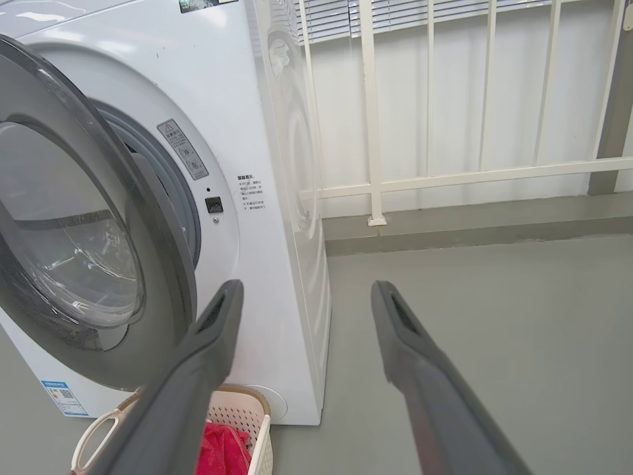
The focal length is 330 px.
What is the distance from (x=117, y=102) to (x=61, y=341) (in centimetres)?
40.2

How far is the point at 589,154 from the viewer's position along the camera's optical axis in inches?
47.88

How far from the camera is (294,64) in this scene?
1.883 ft

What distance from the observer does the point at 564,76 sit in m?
1.12

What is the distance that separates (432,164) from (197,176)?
1064mm

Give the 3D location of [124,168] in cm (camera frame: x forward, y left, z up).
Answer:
(28.3, 17.4, 6.3)

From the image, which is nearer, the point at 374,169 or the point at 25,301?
the point at 25,301

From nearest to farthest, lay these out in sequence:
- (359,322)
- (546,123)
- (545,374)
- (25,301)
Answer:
1. (25,301)
2. (545,374)
3. (359,322)
4. (546,123)

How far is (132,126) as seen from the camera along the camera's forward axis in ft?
1.36

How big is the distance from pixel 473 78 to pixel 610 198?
0.70 meters

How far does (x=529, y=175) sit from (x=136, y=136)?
4.340 ft

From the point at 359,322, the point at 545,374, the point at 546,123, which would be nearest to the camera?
the point at 545,374

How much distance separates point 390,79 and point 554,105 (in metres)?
0.59

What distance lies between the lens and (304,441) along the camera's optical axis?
59.9cm

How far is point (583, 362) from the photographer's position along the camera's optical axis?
2.241ft

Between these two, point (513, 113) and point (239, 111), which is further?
point (513, 113)

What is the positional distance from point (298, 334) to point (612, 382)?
61.8 cm

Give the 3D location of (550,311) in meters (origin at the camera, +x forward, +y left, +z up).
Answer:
(0.837, -0.584, -0.185)

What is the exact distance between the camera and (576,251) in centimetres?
106.7

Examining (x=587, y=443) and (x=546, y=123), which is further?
(x=546, y=123)

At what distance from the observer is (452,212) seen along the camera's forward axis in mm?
1363

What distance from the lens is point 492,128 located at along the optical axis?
1.23 m

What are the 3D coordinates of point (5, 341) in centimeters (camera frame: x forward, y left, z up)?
(99.6, 104.3, -35.0)
